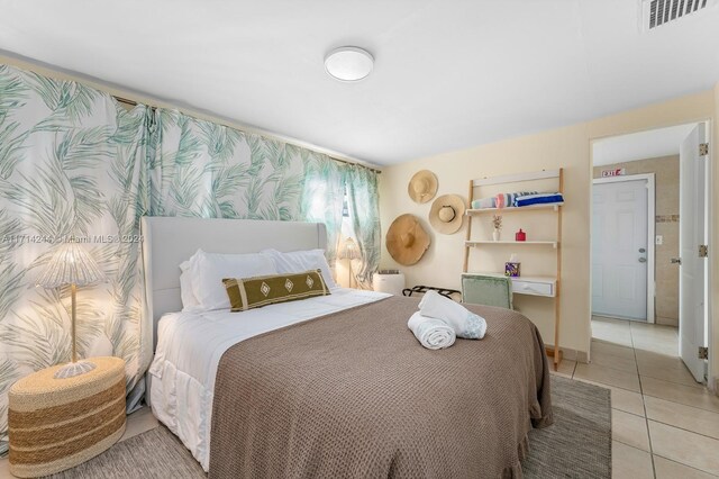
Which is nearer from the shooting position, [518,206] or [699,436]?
[699,436]

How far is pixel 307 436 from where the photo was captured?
927mm

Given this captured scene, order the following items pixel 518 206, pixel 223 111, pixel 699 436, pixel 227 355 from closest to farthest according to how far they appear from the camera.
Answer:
pixel 227 355 → pixel 699 436 → pixel 223 111 → pixel 518 206

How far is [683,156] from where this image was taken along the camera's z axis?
2.89 metres

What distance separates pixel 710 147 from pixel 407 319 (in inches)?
111

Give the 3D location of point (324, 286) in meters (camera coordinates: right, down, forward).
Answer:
(-0.32, 0.42, 2.67)

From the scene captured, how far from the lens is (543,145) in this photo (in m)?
3.13

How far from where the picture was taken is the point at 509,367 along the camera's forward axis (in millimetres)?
1397

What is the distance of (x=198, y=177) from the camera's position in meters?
2.54

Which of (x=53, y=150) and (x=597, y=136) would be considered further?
(x=597, y=136)

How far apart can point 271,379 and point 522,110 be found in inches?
113

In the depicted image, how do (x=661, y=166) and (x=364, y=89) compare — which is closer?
(x=364, y=89)

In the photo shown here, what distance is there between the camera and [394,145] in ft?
11.5

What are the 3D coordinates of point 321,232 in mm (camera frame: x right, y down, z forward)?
(-437, -85, 3426)

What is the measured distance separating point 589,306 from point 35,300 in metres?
4.37

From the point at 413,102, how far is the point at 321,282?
1.73 metres

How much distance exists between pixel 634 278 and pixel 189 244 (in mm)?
5665

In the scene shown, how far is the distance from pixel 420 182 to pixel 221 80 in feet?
8.72

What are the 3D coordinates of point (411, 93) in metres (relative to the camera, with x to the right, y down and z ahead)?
(0.41, -1.13, 2.29)

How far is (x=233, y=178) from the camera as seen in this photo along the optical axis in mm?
2768

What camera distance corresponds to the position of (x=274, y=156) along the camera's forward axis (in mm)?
3088

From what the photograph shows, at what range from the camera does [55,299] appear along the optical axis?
6.09 ft

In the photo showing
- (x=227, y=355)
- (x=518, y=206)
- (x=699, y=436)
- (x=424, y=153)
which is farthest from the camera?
(x=424, y=153)
